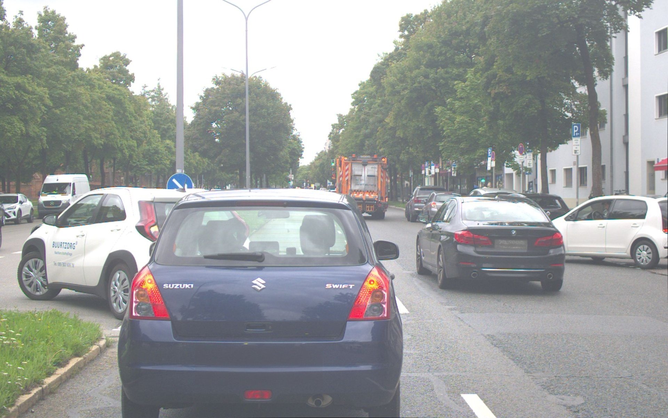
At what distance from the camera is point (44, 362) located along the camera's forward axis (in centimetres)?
881

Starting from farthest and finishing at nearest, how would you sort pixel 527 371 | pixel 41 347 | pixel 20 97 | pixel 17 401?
pixel 20 97 → pixel 527 371 → pixel 41 347 → pixel 17 401

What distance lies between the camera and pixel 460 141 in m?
54.6

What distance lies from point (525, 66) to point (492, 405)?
108 feet

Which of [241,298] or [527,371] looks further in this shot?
[527,371]

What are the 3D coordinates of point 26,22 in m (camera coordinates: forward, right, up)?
(60.21, -15.41, 9.16)

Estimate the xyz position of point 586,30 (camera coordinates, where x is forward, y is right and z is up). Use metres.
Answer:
(35.61, 7.62, 5.17)

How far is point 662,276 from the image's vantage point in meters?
21.7

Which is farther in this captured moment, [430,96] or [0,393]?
[430,96]

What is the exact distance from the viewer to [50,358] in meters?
8.97

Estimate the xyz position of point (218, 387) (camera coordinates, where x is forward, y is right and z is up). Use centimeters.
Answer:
(672, -64, -102)

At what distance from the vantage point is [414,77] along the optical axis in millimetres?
60961

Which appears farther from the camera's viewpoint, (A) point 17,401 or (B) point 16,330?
(B) point 16,330

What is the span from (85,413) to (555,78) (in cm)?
3486

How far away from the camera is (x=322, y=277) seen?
668cm

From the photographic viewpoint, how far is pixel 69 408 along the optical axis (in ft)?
26.6

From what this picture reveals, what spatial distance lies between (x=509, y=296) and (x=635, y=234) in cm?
771

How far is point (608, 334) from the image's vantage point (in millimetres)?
12970

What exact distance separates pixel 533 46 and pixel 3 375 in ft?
92.1

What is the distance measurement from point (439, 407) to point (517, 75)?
3242 cm

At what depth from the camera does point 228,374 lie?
265 inches

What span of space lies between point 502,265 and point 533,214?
2.81ft

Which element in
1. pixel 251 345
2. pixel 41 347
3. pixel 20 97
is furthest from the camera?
pixel 20 97
